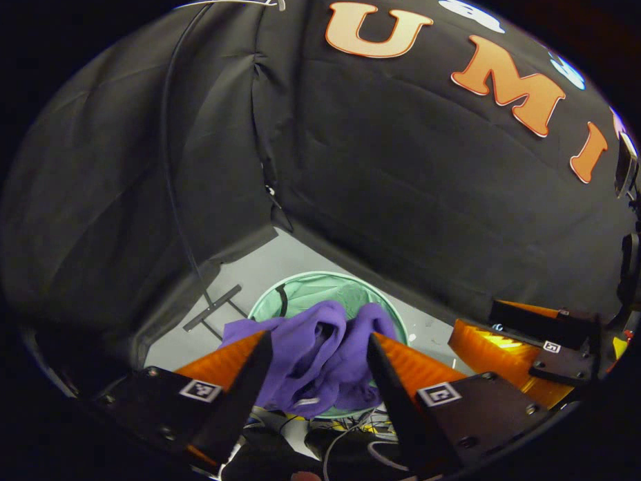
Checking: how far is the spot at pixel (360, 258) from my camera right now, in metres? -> I'd say 0.949 m.
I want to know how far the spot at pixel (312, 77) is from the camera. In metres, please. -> 0.513 m, roughly.
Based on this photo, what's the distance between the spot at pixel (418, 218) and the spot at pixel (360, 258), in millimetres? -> Just about 350 mm.
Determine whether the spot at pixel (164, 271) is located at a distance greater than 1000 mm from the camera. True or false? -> false
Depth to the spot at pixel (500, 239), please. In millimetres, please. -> 562 mm or so.
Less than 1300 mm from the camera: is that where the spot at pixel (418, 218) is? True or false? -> true
